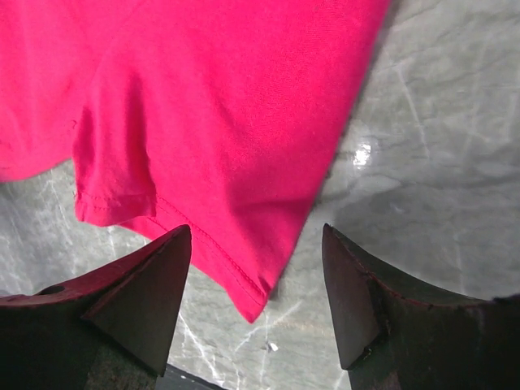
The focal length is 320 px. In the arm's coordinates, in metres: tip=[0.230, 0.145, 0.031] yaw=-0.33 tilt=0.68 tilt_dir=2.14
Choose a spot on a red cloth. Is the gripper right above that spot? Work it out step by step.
Red cloth: at (208, 106)
Going straight down, the gripper lands at: (271, 219)
Error right in the picture ~ -0.035 m
Error up in the picture ~ 0.052 m
Picture right, in the arm's axes = (cos(yaw), sin(yaw)) = (cos(-0.33), sin(-0.33)) = (0.946, -0.324)
Picture up, in the arm's axes = (-sin(yaw), cos(yaw)) = (0.324, 0.946)
Move = error right * picture right + error up * picture up = -0.035 * (0.946, -0.324) + 0.052 * (0.324, 0.946) = (-0.016, 0.061) m
Goal = tip + move = (0.230, 0.145) + (-0.016, 0.061) = (0.214, 0.206) m
Distance to move = sqrt((-0.016)**2 + 0.061**2) = 0.063 m
Lined up (within 0.02 m)? 0.063 >= 0.02, so no
